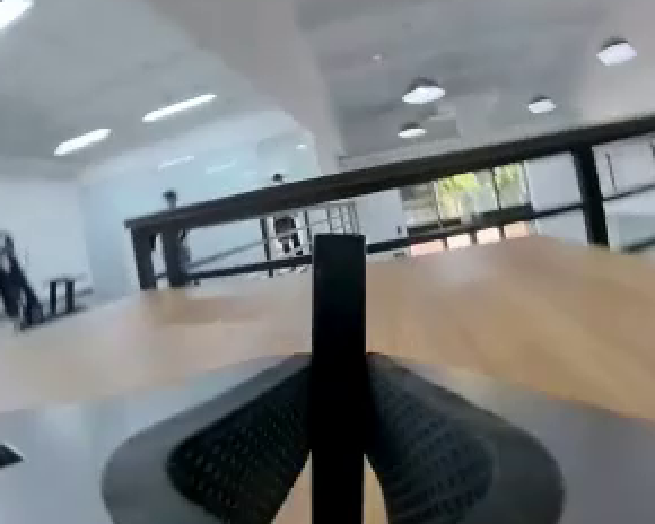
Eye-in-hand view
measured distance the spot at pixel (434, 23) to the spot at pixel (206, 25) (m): 3.81
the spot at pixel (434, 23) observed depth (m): 4.01
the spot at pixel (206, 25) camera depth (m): 1.72
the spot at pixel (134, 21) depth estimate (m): 2.95
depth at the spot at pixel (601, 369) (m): 0.24
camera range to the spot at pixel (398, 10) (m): 3.66
